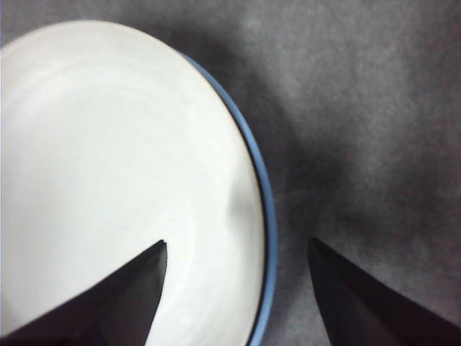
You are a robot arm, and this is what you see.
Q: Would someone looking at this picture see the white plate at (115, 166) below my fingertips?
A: no
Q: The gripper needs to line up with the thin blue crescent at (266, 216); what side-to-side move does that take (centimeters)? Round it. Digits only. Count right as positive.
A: 1
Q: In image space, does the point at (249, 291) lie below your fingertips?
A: yes
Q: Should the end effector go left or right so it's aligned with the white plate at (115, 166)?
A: left
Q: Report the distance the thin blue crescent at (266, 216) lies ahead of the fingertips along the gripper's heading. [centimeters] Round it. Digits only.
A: 1
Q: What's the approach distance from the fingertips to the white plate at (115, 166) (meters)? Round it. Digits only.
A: 0.06
